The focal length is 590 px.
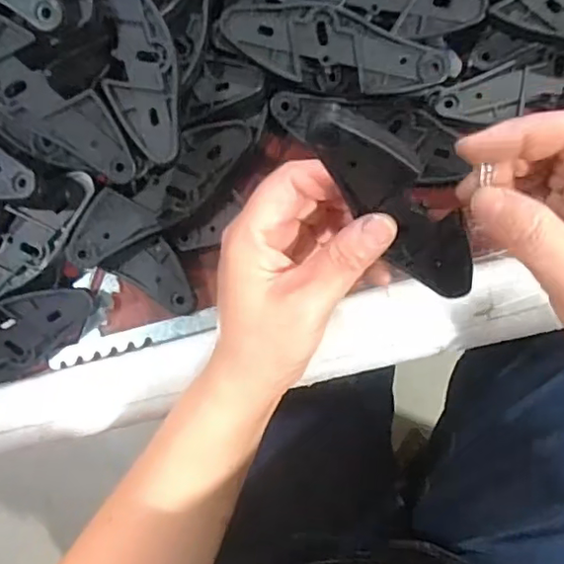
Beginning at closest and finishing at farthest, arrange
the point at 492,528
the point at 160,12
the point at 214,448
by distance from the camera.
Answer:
the point at 214,448
the point at 160,12
the point at 492,528

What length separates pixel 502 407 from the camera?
494 millimetres

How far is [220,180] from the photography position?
351mm

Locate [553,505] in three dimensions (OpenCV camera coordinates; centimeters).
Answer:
(21.0, 17.4, 44.6)

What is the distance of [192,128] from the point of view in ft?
1.131

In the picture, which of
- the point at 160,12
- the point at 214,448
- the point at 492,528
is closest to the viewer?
the point at 214,448

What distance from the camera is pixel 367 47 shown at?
338 mm

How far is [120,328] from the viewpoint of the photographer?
0.358 meters

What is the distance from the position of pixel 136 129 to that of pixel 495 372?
0.360 meters

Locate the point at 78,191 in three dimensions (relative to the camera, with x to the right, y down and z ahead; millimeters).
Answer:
(-118, -51, 340)

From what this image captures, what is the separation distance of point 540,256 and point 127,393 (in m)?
0.235

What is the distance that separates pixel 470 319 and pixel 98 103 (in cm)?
23.9

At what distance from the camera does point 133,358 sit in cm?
35.0

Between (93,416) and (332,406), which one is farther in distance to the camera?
(332,406)

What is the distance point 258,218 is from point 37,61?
148 mm

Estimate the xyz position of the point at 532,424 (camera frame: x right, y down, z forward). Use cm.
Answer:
(20.4, 11.8, 47.5)

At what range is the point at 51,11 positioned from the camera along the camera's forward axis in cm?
30.5

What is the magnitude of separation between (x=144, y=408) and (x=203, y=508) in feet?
0.231

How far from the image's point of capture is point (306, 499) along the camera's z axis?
17.43 inches

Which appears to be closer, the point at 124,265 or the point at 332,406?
the point at 124,265

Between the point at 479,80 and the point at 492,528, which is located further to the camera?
the point at 492,528

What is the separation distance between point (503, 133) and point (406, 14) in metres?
0.145

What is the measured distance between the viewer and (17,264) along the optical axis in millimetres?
345
